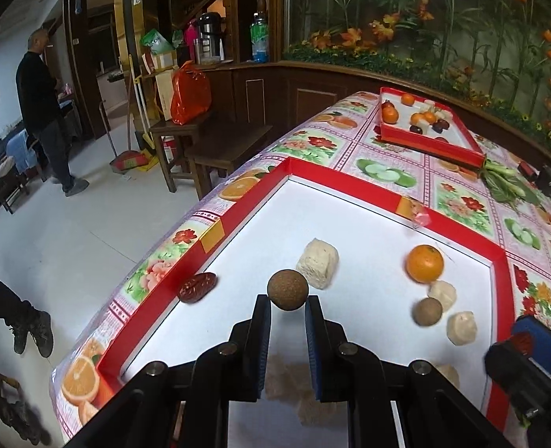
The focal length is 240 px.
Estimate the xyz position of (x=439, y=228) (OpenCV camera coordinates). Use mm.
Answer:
(165, 2, 205)

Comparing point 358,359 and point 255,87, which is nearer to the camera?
point 358,359

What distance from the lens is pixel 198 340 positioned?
0.15m

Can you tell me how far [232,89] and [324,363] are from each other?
1.43 metres

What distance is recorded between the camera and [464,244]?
0.639 ft

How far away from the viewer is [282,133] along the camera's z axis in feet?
4.75

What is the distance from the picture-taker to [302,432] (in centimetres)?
10.4

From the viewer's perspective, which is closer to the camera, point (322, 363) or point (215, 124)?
point (322, 363)

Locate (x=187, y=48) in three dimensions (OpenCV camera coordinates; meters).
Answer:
(-0.596, -1.169, 1.224)

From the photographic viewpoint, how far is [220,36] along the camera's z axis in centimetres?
122.2

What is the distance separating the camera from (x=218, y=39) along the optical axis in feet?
4.04

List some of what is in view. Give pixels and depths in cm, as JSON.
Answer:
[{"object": "small round brown fruit", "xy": [287, 290], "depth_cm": 11.6}, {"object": "flowered tablecloth", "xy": [460, 205], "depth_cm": 25.7}, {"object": "red-rimmed tray", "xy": [247, 205], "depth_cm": 21.6}]

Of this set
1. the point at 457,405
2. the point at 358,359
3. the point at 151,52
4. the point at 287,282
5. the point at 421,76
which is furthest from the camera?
the point at 151,52

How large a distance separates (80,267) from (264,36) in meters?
1.68

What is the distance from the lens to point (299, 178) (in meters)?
0.27

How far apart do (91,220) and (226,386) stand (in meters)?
1.85

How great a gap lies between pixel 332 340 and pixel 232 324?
0.305 ft

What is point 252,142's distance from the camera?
1068mm
